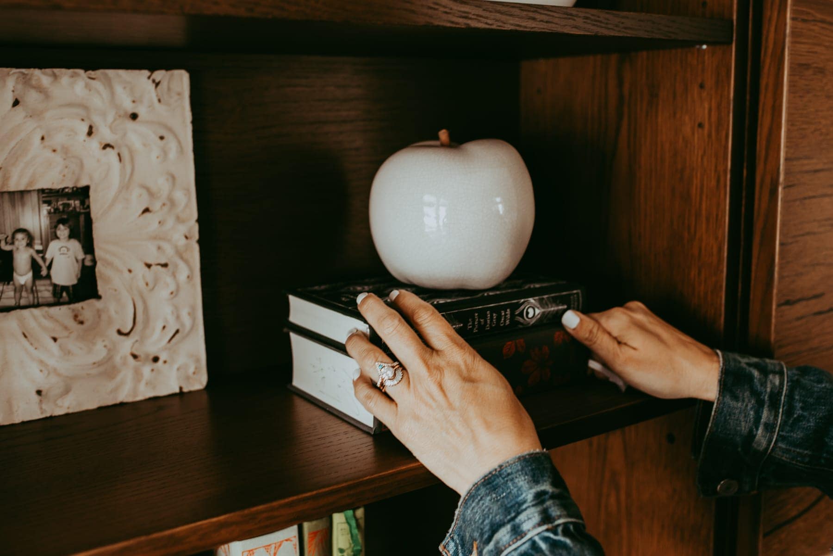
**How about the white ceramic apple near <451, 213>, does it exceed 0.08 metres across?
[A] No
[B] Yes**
B

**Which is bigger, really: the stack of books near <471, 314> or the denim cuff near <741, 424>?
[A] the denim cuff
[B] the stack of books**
B

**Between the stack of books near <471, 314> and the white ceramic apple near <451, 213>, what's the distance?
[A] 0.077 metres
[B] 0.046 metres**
A

